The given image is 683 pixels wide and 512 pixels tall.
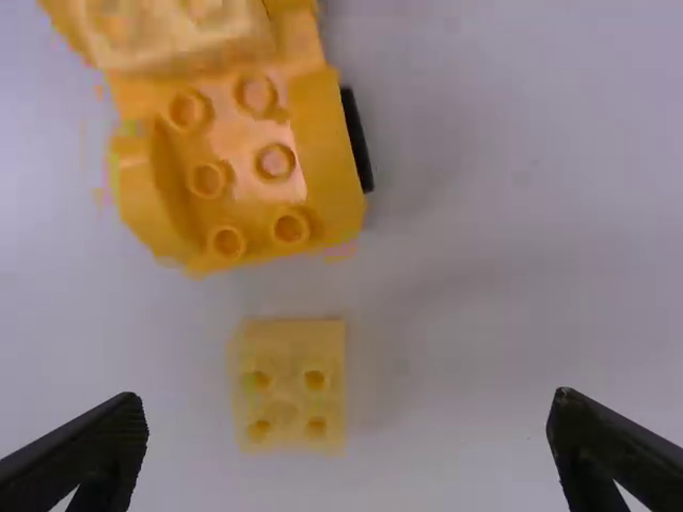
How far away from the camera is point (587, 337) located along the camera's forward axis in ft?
0.441

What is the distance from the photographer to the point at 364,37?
4.35 inches

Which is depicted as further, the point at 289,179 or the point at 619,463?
the point at 289,179

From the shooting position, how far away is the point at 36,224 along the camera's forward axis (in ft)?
0.434

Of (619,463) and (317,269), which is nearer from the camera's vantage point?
(619,463)

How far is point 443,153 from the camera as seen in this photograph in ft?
0.389

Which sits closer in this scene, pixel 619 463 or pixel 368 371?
pixel 619 463

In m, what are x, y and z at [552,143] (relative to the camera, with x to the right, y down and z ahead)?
(0.059, -0.033, 0.116)

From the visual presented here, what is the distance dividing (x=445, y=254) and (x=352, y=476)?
93 millimetres

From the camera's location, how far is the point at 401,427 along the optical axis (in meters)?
0.149

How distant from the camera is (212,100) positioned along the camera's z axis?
95mm

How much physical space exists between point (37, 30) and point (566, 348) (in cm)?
18.3

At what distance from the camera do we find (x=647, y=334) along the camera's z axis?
133mm

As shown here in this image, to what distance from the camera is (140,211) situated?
9.5 cm

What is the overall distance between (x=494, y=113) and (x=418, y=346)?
0.245 ft

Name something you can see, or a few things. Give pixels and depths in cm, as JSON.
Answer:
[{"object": "car", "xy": [240, 181], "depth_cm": 10.0}, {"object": "loose pale yellow four-stud brick", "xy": [289, 385], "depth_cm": 12.1}]

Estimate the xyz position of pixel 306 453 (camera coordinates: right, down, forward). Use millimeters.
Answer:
(-13, 72, 155)

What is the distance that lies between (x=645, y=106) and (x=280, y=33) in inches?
3.86
